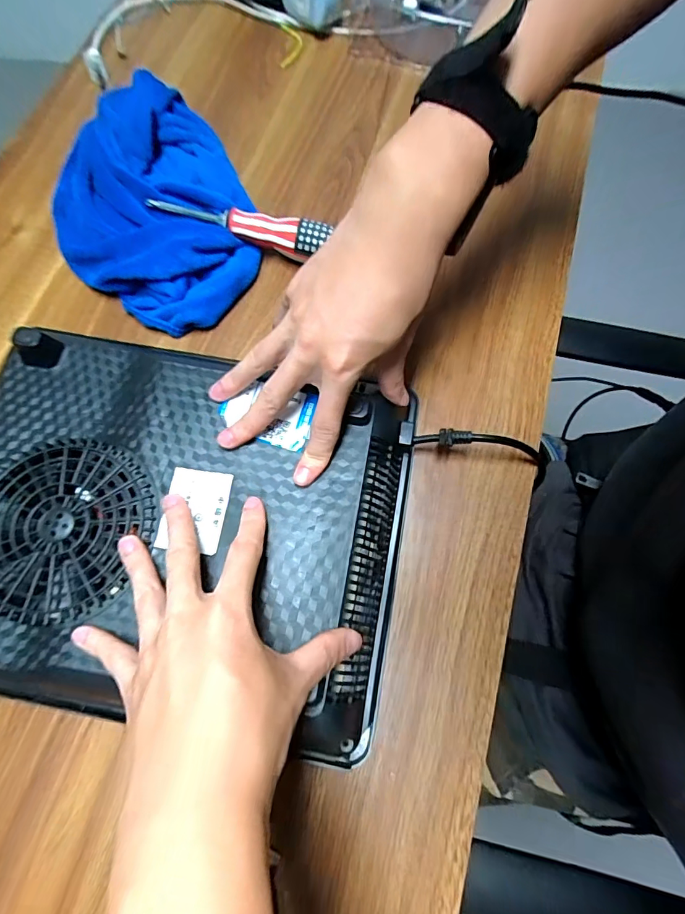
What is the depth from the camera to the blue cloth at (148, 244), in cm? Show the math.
Edges: (79, 130), (243, 296)
Physical span across the view ≈ 22.2 cm
Apparent span = √((243 − 79)² + (296 − 130)²) = 233 px
Focal length ≈ 460 px
Distance from the camera = focal length × physical span ÷ apparent span = 460 × 22.2 ÷ 233 = 43.8 cm
